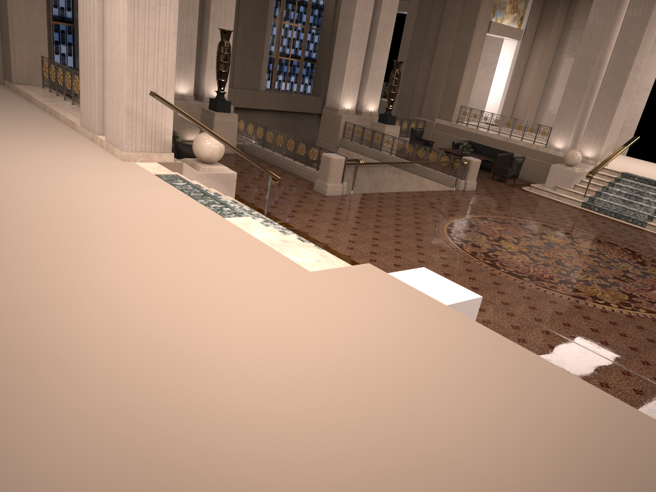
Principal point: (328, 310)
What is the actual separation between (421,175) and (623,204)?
5530 mm

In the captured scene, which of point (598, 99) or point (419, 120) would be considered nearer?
point (598, 99)

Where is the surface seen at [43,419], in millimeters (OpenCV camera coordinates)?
(-1418, 544, 2811)

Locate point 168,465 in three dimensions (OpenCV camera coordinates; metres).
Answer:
(-0.75, 0.73, 2.67)

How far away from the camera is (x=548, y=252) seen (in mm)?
10928

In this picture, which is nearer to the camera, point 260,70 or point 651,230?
point 651,230

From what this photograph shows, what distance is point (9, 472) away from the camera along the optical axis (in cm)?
247

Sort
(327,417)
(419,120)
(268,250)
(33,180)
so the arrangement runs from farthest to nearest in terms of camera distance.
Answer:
1. (419,120)
2. (33,180)
3. (268,250)
4. (327,417)

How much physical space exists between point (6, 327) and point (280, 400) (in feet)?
5.88

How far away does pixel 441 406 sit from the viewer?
11.6 feet

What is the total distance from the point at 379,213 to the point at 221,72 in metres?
5.58

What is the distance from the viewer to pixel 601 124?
16.4m

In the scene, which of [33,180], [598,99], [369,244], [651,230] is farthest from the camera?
[598,99]

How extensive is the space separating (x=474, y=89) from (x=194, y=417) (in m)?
26.3

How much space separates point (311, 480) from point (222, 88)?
42.1 ft

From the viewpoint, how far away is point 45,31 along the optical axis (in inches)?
450

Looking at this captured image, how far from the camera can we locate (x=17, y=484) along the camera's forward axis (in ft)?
7.94

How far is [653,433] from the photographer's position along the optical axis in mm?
3663

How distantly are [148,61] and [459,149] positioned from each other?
12.8m

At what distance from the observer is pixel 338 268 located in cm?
541

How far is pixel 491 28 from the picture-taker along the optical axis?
67.8 ft

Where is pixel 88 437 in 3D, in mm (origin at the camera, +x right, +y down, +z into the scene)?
(-1166, 619, 2751)

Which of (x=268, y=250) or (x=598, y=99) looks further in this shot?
(x=598, y=99)
